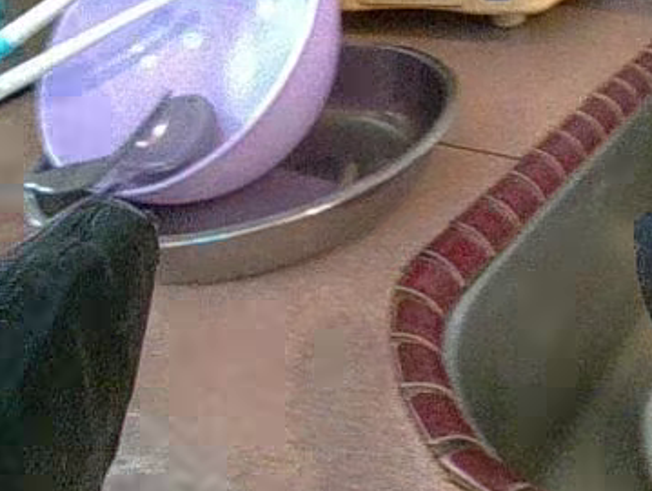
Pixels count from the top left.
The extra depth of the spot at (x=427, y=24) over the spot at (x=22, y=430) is thirty-eight centimetres.
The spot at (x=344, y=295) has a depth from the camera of twenty-four centimetres.
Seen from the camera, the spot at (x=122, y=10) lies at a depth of thirty-four centimetres.
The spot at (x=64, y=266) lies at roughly seven centimetres from the camera.
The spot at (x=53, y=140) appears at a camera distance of thirty-one centimetres.
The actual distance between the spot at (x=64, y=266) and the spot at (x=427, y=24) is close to forty-one centimetres.
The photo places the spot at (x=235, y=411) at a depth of twenty-one centimetres.
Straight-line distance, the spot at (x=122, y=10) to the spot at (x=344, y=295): nineteen centimetres.
